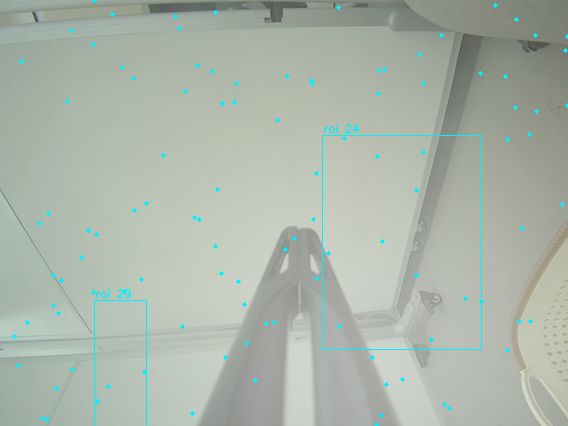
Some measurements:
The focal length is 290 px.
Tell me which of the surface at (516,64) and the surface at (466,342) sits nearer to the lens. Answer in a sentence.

The surface at (516,64) is nearer the lens.

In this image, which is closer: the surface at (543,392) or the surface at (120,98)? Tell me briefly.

The surface at (543,392), I think.

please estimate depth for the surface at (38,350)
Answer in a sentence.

The depth is 105.9 cm.

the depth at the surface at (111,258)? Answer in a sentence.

The surface at (111,258) sits about 91.9 cm away.

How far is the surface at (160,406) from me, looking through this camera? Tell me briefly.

88.6 cm or so.

